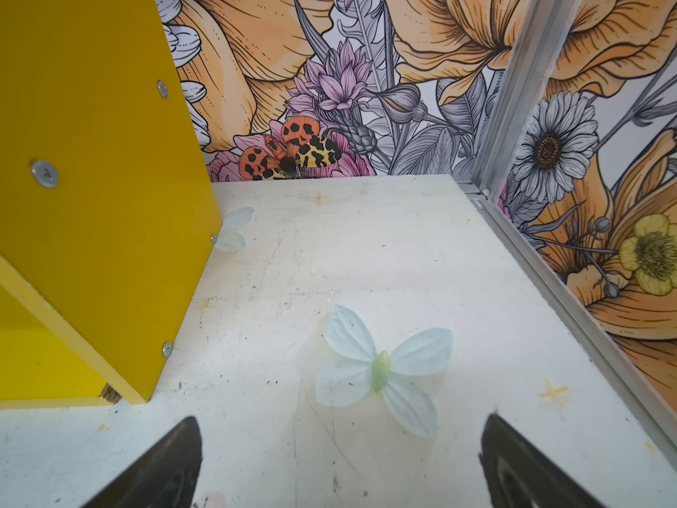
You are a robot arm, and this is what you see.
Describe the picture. Pale, translucent butterfly decorations lie on a scuffed white surface beside a yellow box-like structure, with floral-patterned walls behind and dark gripper fingers at the bottom edge.
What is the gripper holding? Nothing
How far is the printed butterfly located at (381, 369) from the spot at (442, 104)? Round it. 0.36m
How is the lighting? The scene is brightly and evenly lit, with only soft shadows.
